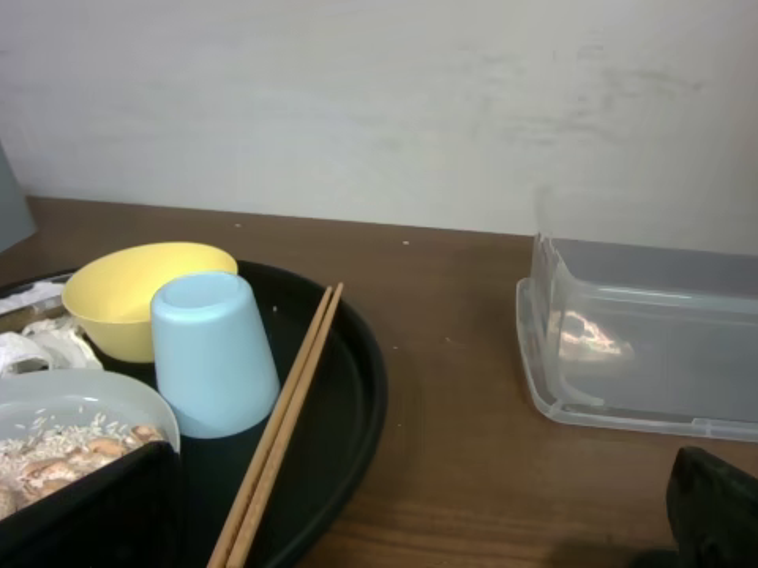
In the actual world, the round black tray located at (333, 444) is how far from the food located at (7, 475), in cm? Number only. 17
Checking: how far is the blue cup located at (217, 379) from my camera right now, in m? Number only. 0.30
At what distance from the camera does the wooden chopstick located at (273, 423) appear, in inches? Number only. 12
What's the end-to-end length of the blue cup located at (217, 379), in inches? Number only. 4
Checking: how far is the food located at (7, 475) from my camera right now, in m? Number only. 0.27
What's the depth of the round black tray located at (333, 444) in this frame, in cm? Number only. 32
